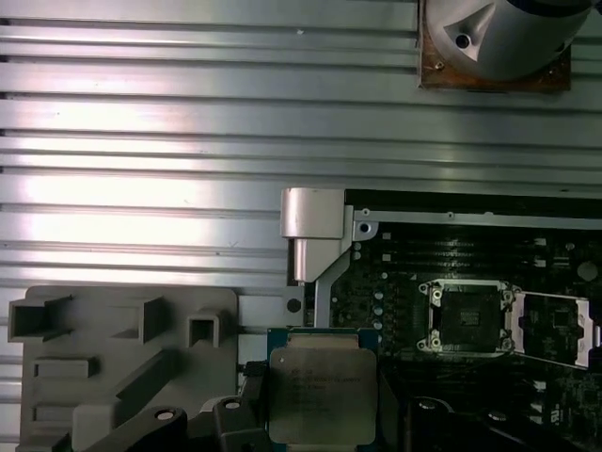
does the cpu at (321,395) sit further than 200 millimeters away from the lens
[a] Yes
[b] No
b
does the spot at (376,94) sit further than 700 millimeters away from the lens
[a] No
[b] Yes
a
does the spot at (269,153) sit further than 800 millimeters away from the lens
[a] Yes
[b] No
b
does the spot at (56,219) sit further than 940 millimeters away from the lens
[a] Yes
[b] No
b
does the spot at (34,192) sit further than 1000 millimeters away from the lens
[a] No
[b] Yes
a
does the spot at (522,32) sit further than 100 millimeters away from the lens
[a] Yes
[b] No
a
